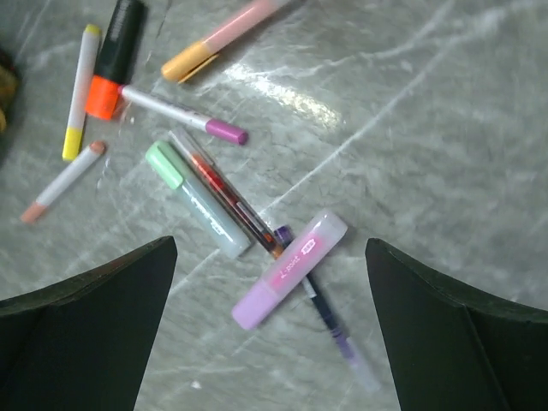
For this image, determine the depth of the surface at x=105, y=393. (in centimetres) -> 9.4 centimetres, roughly.
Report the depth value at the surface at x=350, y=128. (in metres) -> 0.246 metres.
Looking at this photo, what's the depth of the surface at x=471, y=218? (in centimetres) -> I'd estimate 22.8 centimetres.
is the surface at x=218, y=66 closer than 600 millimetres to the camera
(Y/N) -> Y
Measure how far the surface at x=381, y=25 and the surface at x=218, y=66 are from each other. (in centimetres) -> I get 12.8 centimetres.
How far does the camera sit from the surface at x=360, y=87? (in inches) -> 9.5 inches.
